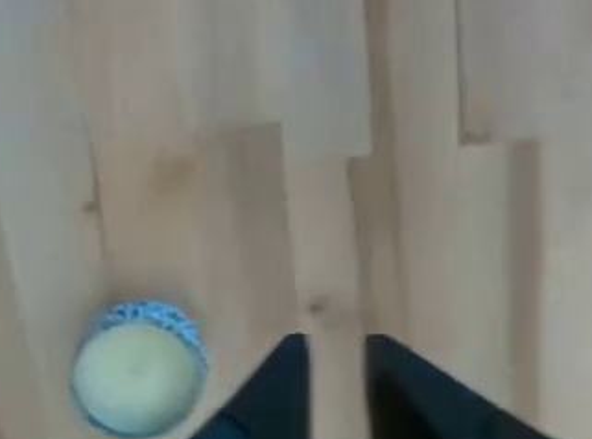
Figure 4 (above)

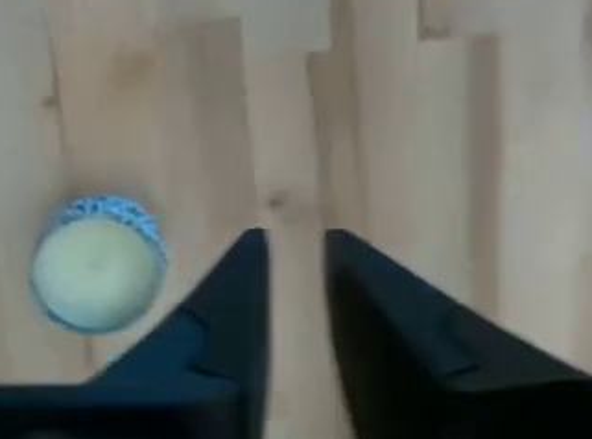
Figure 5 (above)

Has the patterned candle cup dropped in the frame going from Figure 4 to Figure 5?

No

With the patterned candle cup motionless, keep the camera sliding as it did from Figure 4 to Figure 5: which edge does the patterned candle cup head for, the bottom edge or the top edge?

The top edge

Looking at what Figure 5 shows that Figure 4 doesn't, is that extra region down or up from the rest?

Down

